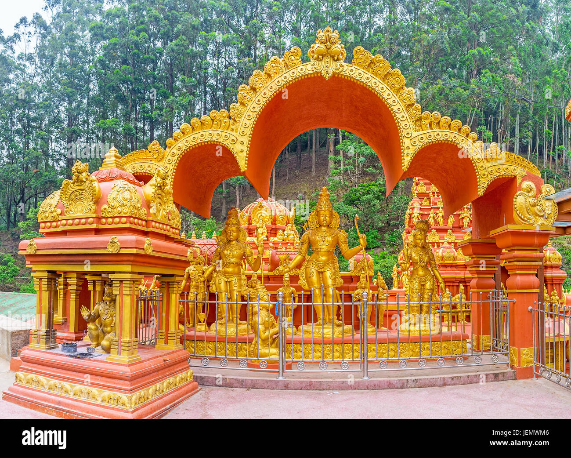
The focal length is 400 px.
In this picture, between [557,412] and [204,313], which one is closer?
[557,412]

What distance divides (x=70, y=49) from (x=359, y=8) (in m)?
27.3

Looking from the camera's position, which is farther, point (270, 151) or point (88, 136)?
point (88, 136)

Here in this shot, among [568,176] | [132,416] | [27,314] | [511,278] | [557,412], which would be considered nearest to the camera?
[132,416]

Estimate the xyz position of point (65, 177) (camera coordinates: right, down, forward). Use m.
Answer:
(-18.87, -4.42, 33.94)

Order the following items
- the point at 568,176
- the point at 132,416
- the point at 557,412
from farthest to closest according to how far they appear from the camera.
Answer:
the point at 568,176
the point at 557,412
the point at 132,416

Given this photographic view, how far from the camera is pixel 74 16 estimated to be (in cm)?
4153

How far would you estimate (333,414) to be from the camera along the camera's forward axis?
15.4 ft

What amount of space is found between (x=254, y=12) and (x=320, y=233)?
36.6 metres

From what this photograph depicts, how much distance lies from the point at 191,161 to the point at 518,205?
18.6ft

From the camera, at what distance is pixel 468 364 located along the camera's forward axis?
6.84 m

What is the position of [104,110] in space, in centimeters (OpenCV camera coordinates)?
(-1659, -1084, 3628)

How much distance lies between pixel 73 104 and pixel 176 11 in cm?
1289

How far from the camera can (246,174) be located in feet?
22.0

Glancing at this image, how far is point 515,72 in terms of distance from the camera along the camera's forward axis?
102 ft

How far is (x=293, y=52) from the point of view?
6.45m

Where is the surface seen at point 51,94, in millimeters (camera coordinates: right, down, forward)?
(-20612, -11803, 34844)

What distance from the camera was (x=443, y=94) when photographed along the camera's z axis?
29.7 meters

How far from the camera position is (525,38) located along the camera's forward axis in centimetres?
3500

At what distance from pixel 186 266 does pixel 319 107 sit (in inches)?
153

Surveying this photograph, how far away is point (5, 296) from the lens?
32.4 feet

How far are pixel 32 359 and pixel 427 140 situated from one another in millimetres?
6487

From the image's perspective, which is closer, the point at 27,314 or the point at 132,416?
the point at 132,416
